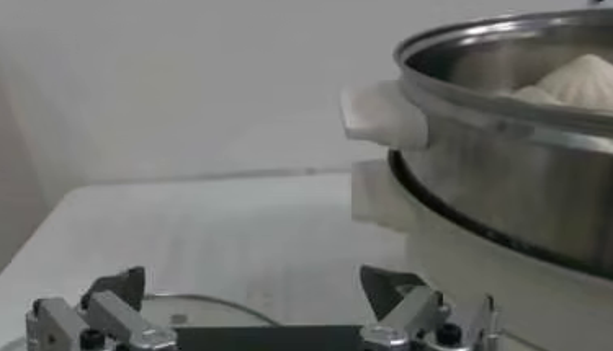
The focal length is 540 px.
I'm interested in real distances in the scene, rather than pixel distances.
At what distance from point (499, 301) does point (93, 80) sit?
1.820 ft

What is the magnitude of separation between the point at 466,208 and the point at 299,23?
0.42 metres

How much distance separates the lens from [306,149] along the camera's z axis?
0.72 m

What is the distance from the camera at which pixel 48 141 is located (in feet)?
2.27

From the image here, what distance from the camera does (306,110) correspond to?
2.278ft

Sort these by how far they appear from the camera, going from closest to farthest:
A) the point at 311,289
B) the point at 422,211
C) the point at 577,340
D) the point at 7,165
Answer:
the point at 577,340, the point at 422,211, the point at 311,289, the point at 7,165

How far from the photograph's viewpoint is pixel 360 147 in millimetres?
719

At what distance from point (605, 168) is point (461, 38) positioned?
8.81 inches

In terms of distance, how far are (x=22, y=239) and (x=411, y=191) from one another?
2.098 feet

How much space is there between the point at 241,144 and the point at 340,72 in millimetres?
158

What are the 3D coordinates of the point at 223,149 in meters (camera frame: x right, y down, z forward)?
(-0.113, -0.035, 0.710)

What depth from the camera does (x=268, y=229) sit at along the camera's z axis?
59.4 cm

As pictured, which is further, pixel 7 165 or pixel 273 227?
pixel 7 165

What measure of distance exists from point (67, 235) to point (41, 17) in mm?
278

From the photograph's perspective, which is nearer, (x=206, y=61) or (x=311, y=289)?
(x=311, y=289)

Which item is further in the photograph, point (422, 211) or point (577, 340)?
point (422, 211)

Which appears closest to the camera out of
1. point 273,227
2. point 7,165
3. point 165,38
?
point 273,227

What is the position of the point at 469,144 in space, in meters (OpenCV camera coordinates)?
(0.079, -0.016, 0.278)

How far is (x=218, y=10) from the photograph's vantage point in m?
0.64

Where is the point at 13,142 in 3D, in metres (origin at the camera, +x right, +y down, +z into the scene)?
(-0.402, -0.044, 0.687)

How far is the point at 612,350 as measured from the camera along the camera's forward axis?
0.27m

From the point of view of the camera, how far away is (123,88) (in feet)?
2.19

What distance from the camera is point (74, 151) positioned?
698 millimetres
